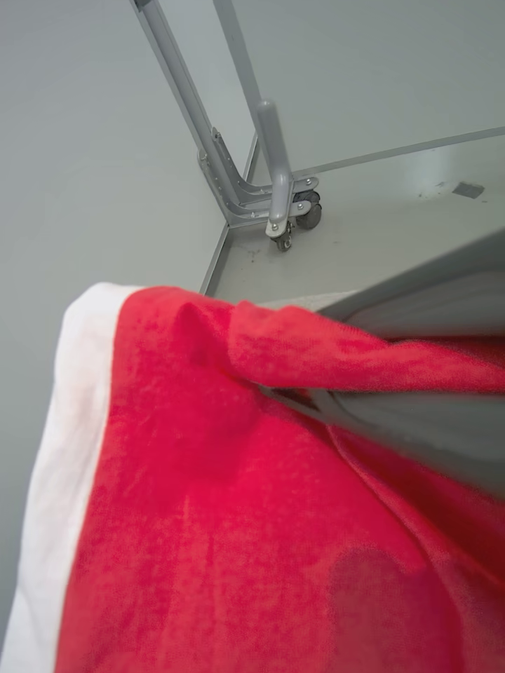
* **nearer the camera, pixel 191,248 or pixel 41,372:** pixel 41,372
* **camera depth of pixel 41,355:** 43.5 centimeters
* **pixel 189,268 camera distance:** 72.1 centimeters
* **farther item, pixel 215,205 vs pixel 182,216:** pixel 215,205
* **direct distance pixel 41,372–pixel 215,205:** 54.5 centimeters
